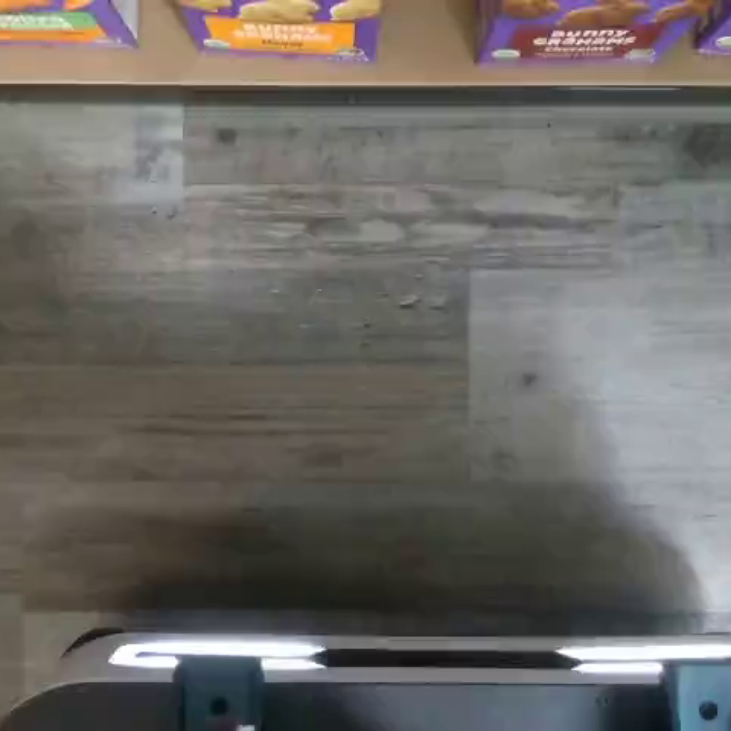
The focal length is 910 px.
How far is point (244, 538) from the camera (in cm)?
79.6
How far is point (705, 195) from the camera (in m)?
0.785
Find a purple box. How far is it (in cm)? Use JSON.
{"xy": [325, 29], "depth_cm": 65.2}
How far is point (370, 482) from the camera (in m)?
0.793
